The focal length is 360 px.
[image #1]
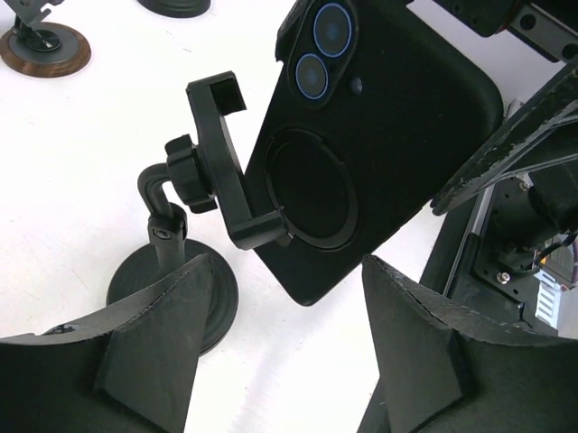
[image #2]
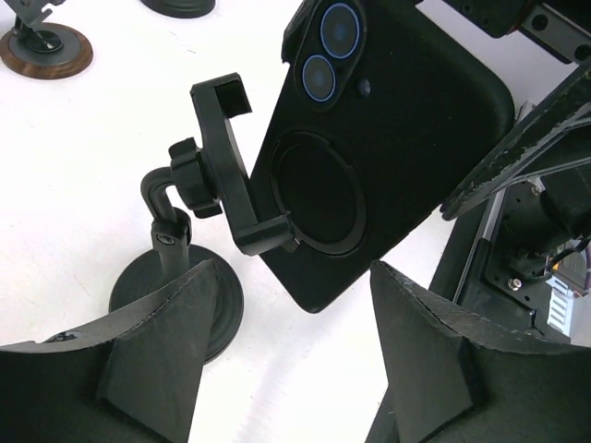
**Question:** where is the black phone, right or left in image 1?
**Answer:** right

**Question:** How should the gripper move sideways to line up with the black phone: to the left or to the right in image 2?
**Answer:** right

